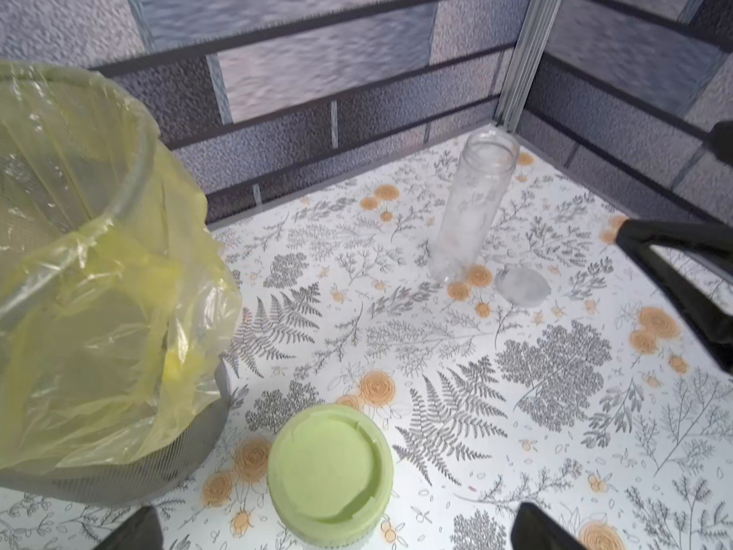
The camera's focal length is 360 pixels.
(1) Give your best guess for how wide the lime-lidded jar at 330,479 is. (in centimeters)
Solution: 7.8 centimeters
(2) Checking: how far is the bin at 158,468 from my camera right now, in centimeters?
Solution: I'd say 30.6 centimeters.
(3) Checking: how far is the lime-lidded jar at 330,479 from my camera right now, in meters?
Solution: Somewhere near 0.224 meters.
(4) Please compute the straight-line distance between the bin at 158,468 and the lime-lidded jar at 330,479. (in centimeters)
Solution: 17.1 centimeters or so.
